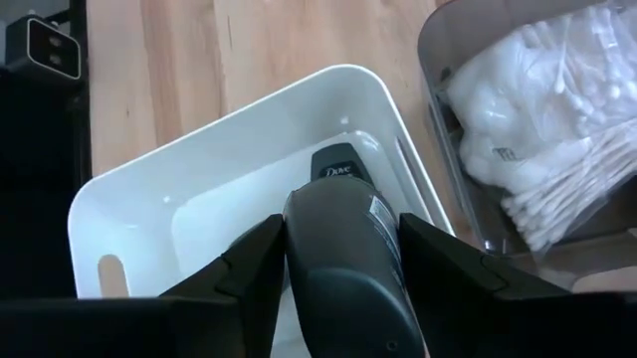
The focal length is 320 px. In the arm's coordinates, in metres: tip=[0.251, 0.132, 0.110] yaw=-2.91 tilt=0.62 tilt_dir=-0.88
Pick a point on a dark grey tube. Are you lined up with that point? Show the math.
Dark grey tube: at (342, 253)
Going straight down, the gripper lands at: (347, 232)
Error right in the picture ~ 0.006 m
Error up in the picture ~ -0.005 m
Picture right, in the arm's axes = (cos(yaw), sin(yaw)) = (cos(-2.91), sin(-2.91)) = (-0.973, -0.230)
Picture up, in the arm's axes = (-sin(yaw), cos(yaw)) = (0.230, -0.973)
Move = error right * picture right + error up * picture up = 0.006 * (-0.973, -0.230) + (-0.005) * (0.230, -0.973) = (-0.007, 0.003) m
New position = tip + move = (0.251, 0.132) + (-0.007, 0.003) = (0.244, 0.135) m
Distance to move = sqrt((-0.007)**2 + 0.003**2) = 0.008 m
Lined up (within 0.02 m)? 0.008 < 0.02, so yes
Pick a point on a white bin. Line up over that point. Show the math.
White bin: at (199, 149)
Going straight down, the gripper lands at: (347, 232)
Error right in the picture ~ -0.098 m
Error up in the picture ~ 0.049 m
Picture right, in the arm's axes = (cos(yaw), sin(yaw)) = (cos(-2.91), sin(-2.91)) = (-0.973, -0.230)
Picture up, in the arm's axes = (-sin(yaw), cos(yaw)) = (0.230, -0.973)
Move = error right * picture right + error up * picture up = -0.098 * (-0.973, -0.230) + 0.049 * (0.230, -0.973) = (0.107, -0.025) m
New position = tip + move = (0.251, 0.132) + (0.107, -0.025) = (0.358, 0.107) m
Distance to move = sqrt(0.107**2 + (-0.025)**2) = 0.110 m
Lined up before the move (within 0.02 m)? 0.110 >= 0.02, so no
